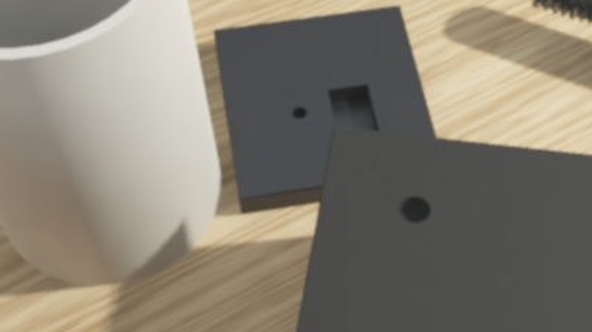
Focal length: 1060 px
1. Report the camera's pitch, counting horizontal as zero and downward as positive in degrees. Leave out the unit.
55
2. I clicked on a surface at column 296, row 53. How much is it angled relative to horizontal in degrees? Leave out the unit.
0
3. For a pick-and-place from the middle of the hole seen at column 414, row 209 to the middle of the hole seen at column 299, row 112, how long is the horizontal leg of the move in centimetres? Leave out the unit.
7.7
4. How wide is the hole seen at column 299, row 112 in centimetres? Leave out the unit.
0.5
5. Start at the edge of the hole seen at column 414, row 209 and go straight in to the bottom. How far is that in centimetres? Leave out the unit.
0.5
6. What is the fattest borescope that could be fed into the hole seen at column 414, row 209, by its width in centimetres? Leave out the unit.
0.8
